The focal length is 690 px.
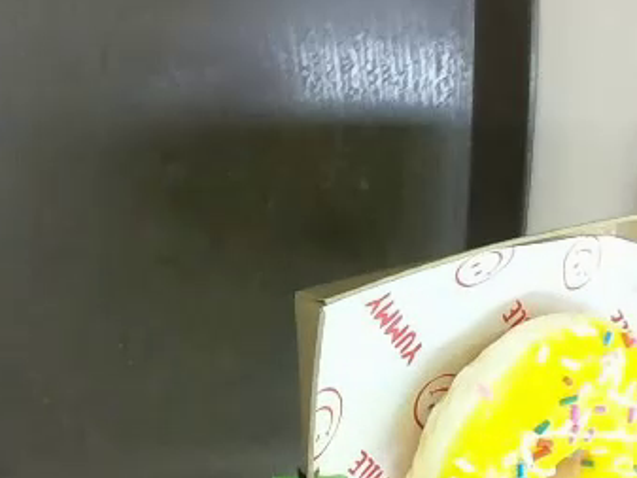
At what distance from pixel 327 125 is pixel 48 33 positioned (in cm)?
12.3

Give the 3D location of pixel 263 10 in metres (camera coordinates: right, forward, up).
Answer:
(-0.022, 0.266, 0.093)

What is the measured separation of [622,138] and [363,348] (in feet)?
0.709

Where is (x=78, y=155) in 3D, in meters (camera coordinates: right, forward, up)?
(-0.100, 0.275, 0.036)

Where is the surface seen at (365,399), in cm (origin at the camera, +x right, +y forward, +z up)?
(1.1, 15.1, -3.6)

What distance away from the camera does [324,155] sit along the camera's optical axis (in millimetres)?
286

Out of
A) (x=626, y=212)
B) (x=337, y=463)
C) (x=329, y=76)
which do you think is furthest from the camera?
(x=626, y=212)

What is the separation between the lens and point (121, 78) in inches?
10.55

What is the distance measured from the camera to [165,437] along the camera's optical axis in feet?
1.045

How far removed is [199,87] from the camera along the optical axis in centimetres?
27.3

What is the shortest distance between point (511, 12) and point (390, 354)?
0.573 feet

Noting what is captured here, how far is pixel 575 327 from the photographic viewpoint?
0.535 feet

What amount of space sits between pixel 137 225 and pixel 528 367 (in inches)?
7.29

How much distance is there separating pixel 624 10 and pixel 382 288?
221 mm

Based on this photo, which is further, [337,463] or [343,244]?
[343,244]

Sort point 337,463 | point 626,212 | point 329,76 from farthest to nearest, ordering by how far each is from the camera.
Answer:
point 626,212, point 329,76, point 337,463

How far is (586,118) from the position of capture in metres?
0.296

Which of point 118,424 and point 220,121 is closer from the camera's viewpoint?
point 220,121

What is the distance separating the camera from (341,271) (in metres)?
0.302

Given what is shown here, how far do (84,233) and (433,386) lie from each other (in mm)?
185

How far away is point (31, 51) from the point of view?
260 mm

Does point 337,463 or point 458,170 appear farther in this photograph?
point 458,170

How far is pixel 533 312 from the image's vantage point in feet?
0.541
